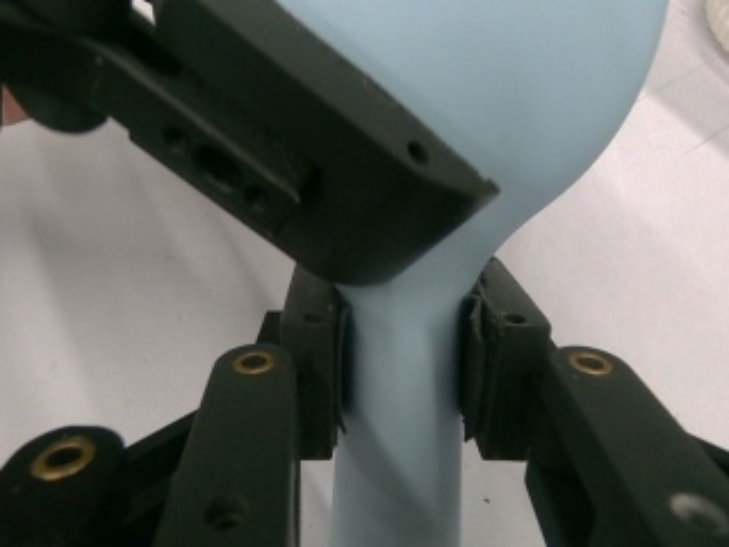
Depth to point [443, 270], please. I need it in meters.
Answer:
0.081 m
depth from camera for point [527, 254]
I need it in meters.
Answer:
0.177 m
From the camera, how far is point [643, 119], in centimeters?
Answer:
21.0 cm
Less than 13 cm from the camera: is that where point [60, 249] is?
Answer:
no
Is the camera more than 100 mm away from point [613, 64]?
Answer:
no
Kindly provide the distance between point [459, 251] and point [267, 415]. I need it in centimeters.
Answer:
3.9 cm
